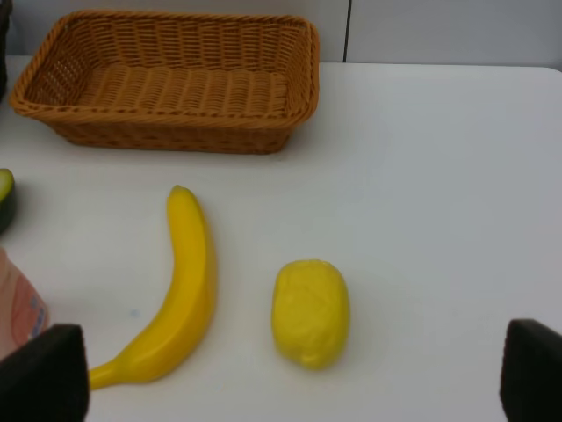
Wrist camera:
Looking from the camera, where would a wedge on the banana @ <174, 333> stop it from drifting sideways into the pink bottle @ <24, 316>, left or right?
Left.

From the camera's viewpoint, on which side of the pink bottle @ <24, 316> is the yellow oval lemon located: left or right?
Right.

If a tool sits on the left side of the banana in the camera's view and pushes it sideways, will the banana move away from the gripper?
No.

